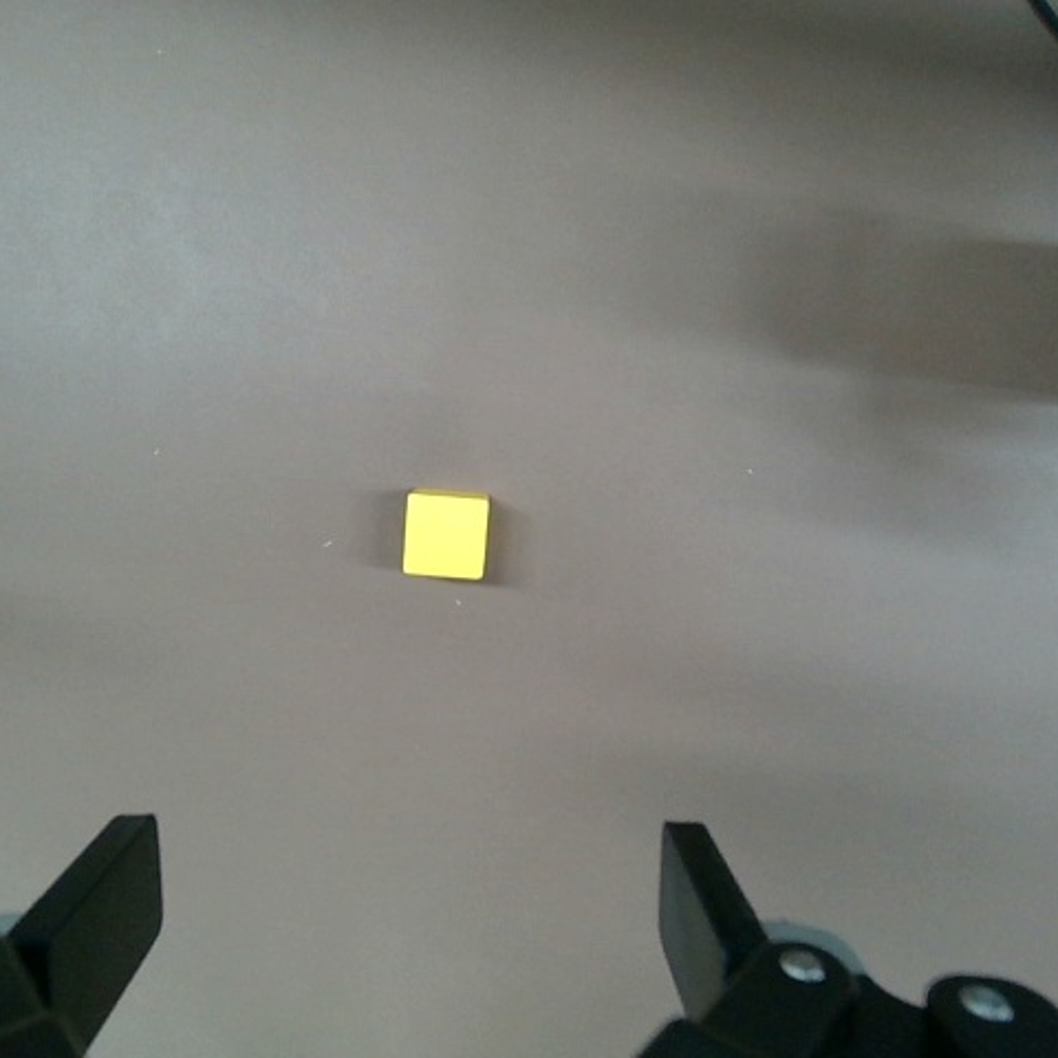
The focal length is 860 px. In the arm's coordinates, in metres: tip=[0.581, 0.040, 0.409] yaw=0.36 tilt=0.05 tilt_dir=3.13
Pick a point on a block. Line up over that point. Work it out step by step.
Block: at (446, 534)
Spot straight below the gripper: (478, 571)
Gap right in the picture: about -0.019 m
Gap up in the picture: about 0.022 m
Picture right, in the arm's axes = (cos(yaw), sin(yaw)) = (cos(0.36), sin(0.36)) = (0.936, 0.352)
Picture up, in the arm's axes = (-sin(yaw), cos(yaw)) = (-0.352, 0.936)
Move = gap right * picture right + gap up * picture up = -0.019 * (0.936, 0.352) + 0.022 * (-0.352, 0.936) = (-0.026, 0.014) m
Target = tip + move = (0.581, 0.040) + (-0.026, 0.014) = (0.555, 0.054) m
Distance to move = sqrt((-0.026)^2 + 0.014^2) = 0.030 m
Lined up already (within 0.02 m)? 0.030 >= 0.02, so no
